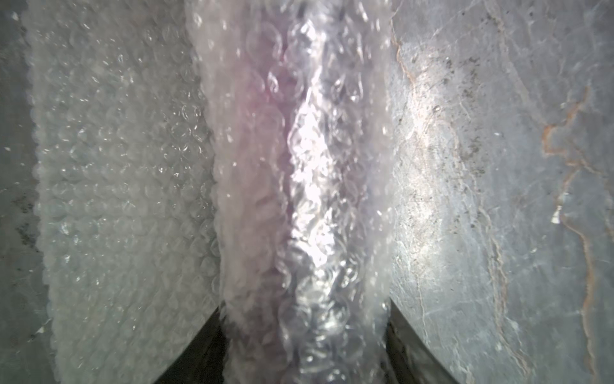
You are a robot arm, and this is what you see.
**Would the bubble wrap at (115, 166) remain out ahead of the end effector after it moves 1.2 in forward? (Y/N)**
Y

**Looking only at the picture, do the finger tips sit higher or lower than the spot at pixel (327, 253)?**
lower

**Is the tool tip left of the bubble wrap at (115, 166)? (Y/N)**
N

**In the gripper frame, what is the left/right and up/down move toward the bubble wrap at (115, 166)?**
left: 4.2 in, then up: 1.7 in

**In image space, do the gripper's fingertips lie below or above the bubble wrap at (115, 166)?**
below

